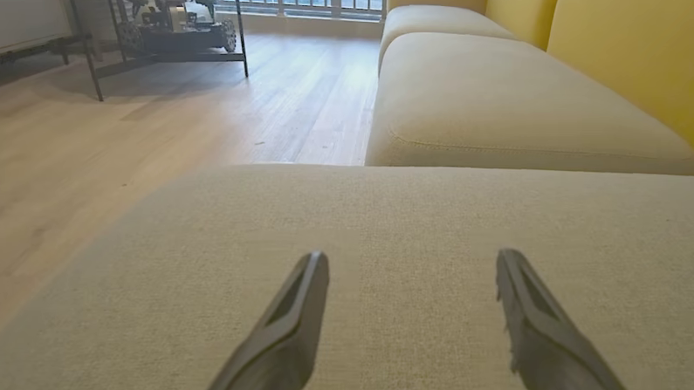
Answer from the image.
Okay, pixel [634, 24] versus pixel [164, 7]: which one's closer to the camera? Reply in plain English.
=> In the comparison between pixel [634, 24] and pixel [164, 7], the closer to the camera is pixel [634, 24].
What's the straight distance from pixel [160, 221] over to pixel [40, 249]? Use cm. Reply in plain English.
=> The straight-line distance between pixel [160, 221] and pixel [40, 249] is 81.0cm.
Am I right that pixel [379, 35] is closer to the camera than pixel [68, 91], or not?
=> Nope.
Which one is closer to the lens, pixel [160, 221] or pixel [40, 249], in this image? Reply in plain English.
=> Between pixel [160, 221] and pixel [40, 249], the one more in the foreground is pixel [160, 221].
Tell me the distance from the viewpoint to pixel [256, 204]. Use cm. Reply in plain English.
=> The range from the camera to pixel [256, 204] is 41.0cm.
